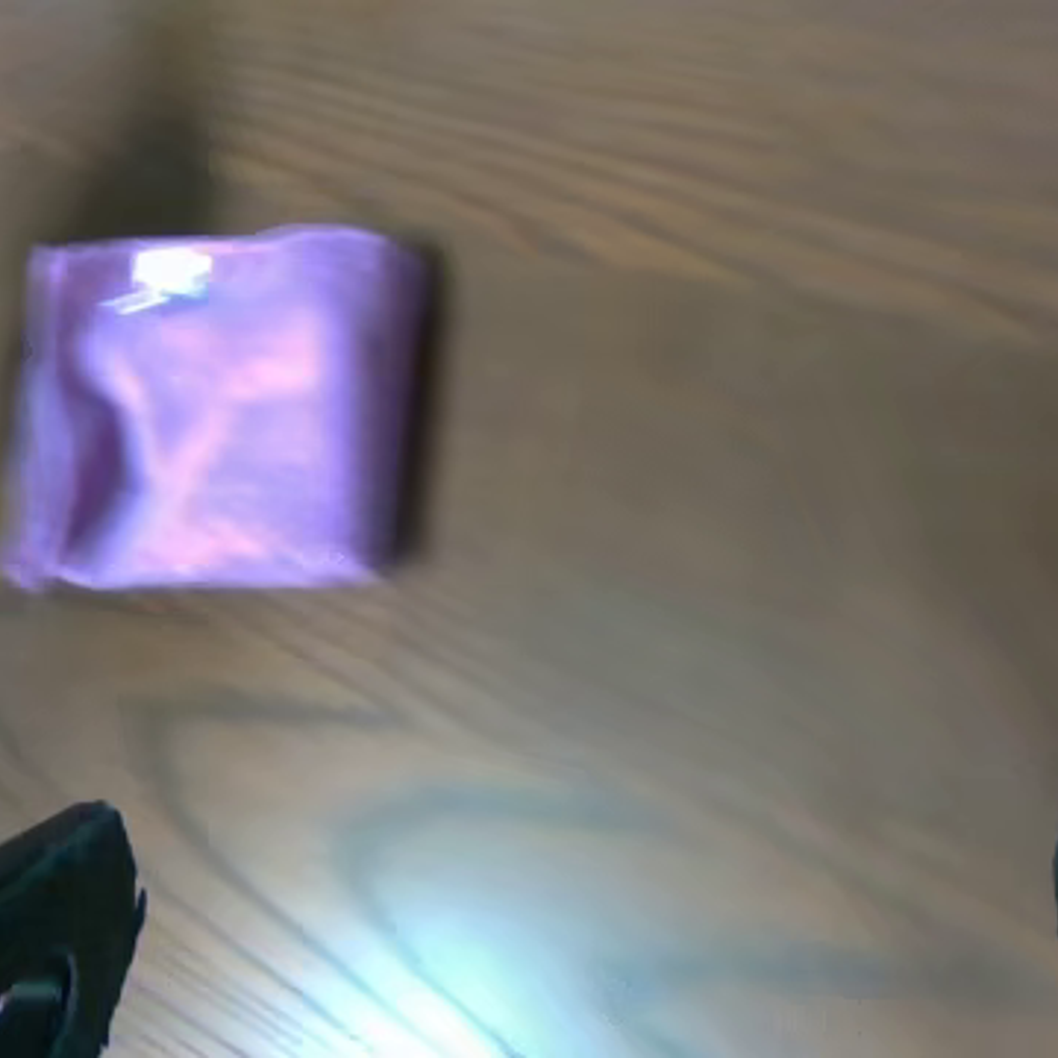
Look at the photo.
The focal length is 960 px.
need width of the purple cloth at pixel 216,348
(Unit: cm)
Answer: 14.5 cm
